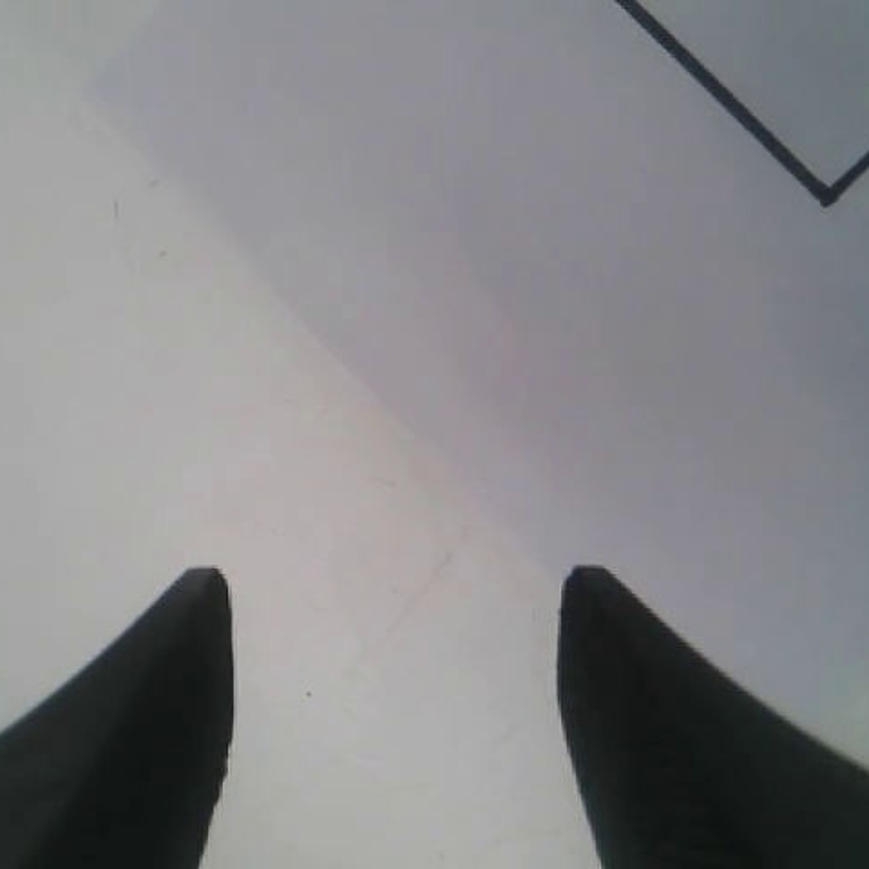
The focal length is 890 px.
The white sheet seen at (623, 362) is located 0.100 m from the end effector's fingertips.
